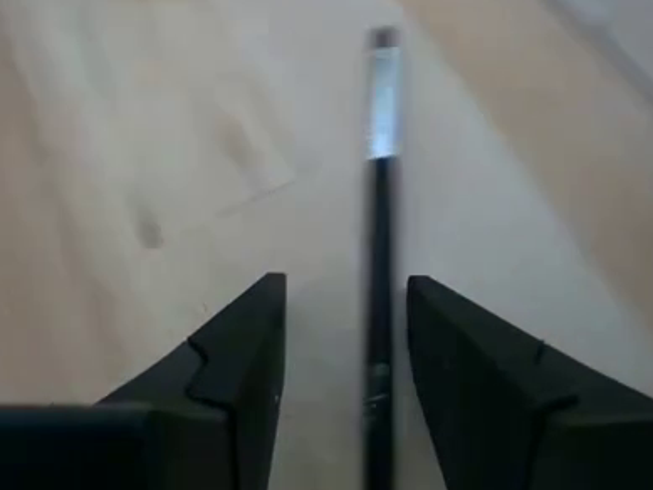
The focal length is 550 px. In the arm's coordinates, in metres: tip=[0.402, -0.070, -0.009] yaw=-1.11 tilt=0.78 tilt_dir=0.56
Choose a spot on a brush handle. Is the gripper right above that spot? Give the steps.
Brush handle: pixel (380, 218)
Going straight down, the gripper lands at: (349, 301)
Gap right in the image ≈ 0.008 m
Gap up in the image ≈ 0.017 m
Image right, in the arm's axes = (cos(yaw), sin(yaw)) = (cos(-1.11), sin(-1.11)) = (0.445, -0.896)
Image up, in the arm's axes = (-sin(yaw), cos(yaw)) = (0.896, 0.445)
Move = gap right · image right + gap up · image up = 0.008 · (0.445, -0.896) + 0.017 · (0.896, 0.445) = (0.019, 0.000) m
Goal = tip + move = (0.402, -0.070) + (0.019, 0.000) = (0.421, -0.070) m
Distance to move = √(0.019² + 0.000²) = 0.019 m
Lined up (within 0.02 m)? 0.019 < 0.02, so yes
